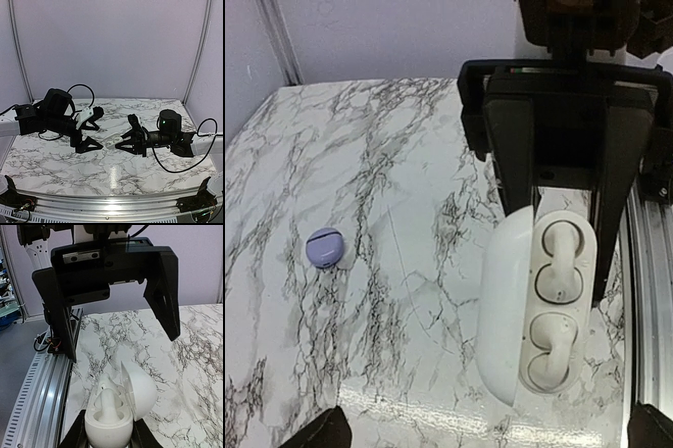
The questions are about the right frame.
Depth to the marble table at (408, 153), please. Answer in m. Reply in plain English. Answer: The camera is separated from the marble table at (408, 153) by 0.485 meters.
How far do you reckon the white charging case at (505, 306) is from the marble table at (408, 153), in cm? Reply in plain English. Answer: The straight-line distance between the white charging case at (505, 306) and the marble table at (408, 153) is 43.3 centimeters.
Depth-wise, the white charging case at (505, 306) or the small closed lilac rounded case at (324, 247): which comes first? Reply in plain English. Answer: Of the small closed lilac rounded case at (324, 247) and the white charging case at (505, 306), the one nearer the lens is the white charging case.
